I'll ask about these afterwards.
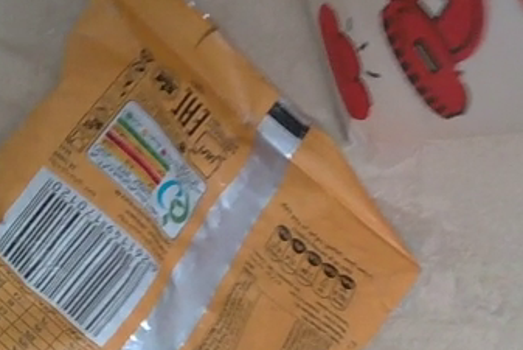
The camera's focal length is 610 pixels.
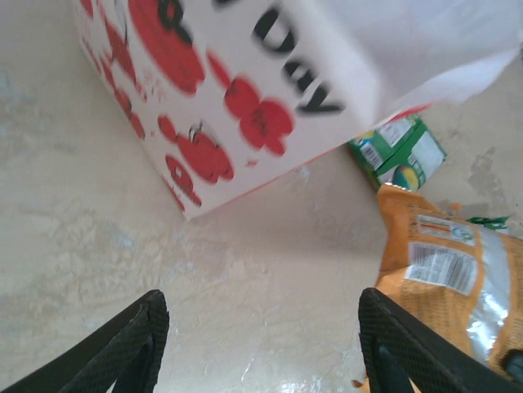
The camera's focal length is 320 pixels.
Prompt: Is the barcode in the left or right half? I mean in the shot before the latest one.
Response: left

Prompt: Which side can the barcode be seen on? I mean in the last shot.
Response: right

